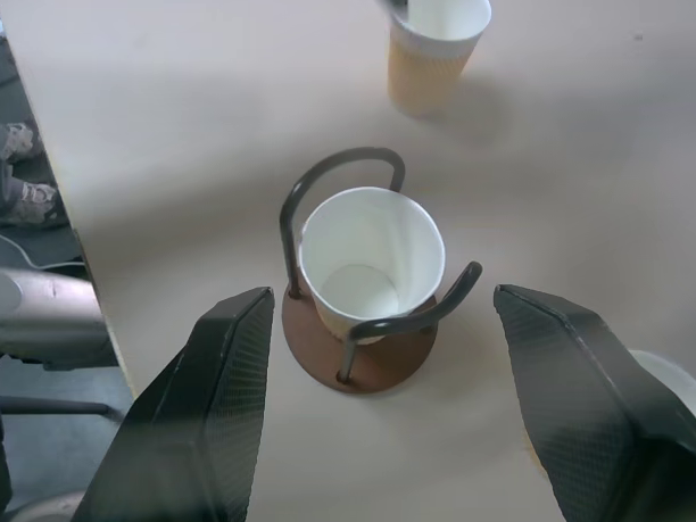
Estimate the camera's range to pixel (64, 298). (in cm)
46.8 cm
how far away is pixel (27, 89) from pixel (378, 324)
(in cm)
36.5 cm
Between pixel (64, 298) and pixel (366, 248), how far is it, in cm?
36.0 cm
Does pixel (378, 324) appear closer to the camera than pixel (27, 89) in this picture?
yes
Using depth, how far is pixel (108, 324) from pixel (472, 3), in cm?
34.9 cm
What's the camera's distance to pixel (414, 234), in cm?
25.6 cm
